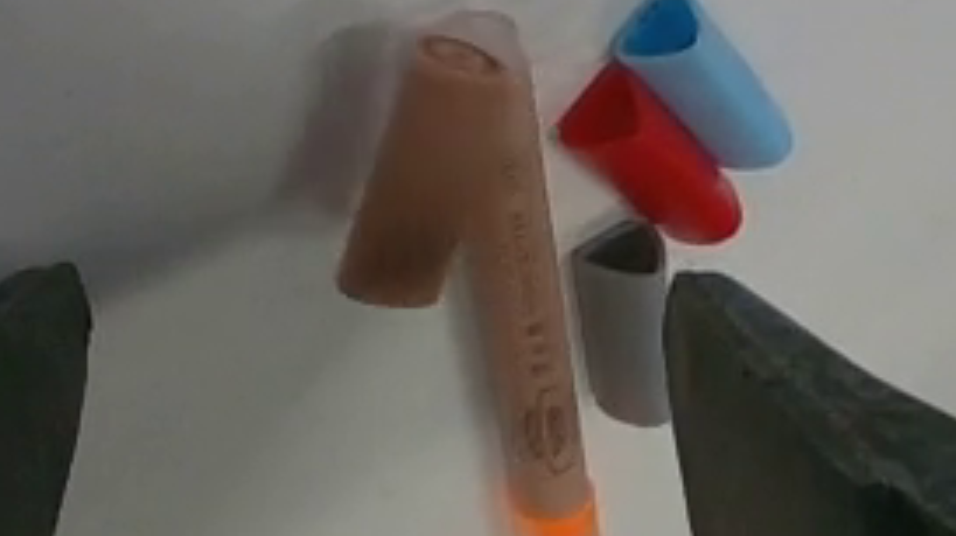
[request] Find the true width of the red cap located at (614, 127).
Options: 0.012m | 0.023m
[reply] 0.012m
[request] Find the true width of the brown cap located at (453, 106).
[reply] 0.013m
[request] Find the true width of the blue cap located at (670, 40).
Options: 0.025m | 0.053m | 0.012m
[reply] 0.012m
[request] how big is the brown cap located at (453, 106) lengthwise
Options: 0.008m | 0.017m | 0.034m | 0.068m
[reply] 0.034m
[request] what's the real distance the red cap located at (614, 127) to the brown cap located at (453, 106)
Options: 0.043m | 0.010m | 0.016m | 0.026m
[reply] 0.026m
